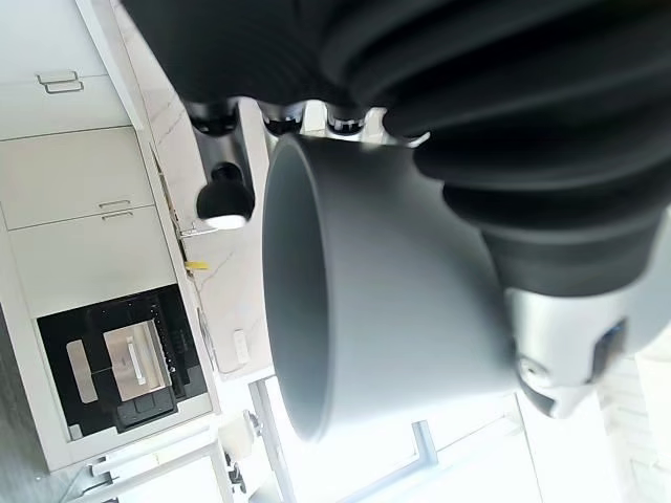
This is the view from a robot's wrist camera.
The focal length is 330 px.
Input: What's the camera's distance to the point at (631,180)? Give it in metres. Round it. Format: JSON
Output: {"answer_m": 0.05}
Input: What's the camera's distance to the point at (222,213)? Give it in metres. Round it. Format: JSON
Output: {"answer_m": 0.11}
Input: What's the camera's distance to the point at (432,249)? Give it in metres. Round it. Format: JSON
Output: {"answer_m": 0.08}
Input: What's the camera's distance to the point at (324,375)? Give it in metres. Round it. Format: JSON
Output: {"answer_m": 0.13}
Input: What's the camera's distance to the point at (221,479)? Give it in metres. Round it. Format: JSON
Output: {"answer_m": 1.57}
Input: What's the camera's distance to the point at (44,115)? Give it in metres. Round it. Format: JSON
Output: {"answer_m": 1.37}
